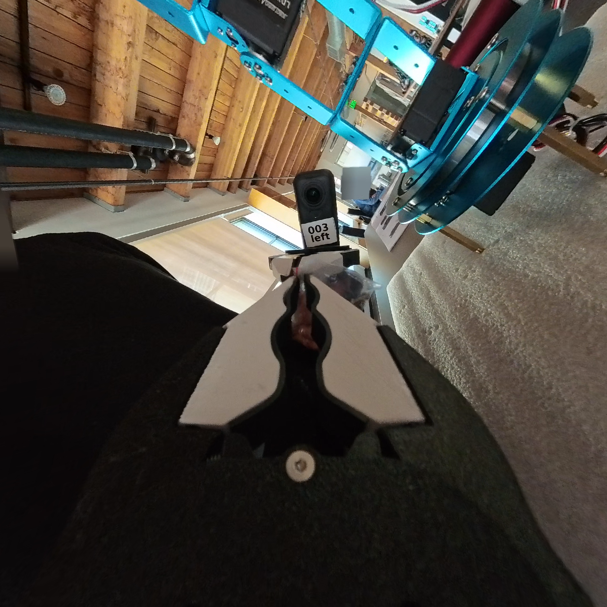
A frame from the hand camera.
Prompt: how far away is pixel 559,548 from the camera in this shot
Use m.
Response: About 0.078 meters from the camera.

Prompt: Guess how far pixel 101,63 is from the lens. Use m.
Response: Close to 2.029 meters.

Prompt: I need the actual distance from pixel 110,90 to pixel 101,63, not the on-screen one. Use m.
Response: Around 0.172 meters, point to point.

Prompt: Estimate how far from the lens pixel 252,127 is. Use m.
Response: Looks like 4.654 meters.

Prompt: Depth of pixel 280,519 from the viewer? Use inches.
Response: About 1.7 inches.

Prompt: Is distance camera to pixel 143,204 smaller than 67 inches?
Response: No

